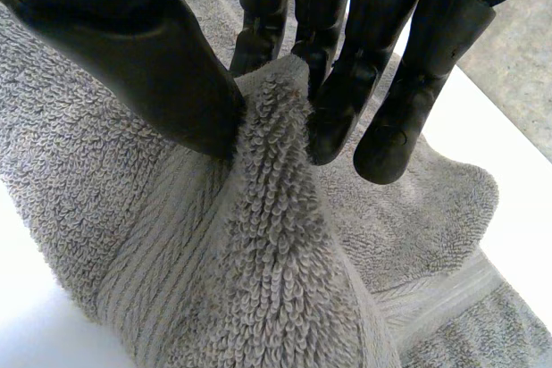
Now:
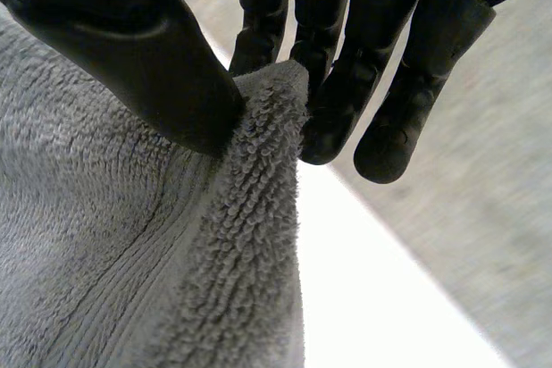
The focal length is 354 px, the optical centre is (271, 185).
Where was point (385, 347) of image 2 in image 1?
out of view
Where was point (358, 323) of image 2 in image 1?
[530, 221]
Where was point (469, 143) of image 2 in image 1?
out of view
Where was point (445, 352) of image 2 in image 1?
out of view
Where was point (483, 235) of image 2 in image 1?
out of view
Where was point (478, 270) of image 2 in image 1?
out of view
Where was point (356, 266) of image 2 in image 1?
[517, 172]
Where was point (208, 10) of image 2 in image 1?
out of view
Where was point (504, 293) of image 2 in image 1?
out of view
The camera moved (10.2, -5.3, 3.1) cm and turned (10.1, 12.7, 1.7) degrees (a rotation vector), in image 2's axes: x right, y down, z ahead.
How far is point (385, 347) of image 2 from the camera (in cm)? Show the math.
Same point in image 1: out of view, so can't triangulate
Estimated depth: about 40.8 cm
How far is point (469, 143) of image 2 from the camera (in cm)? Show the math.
Same point in image 1: out of view, so can't triangulate
Estimated depth: about 57.5 cm
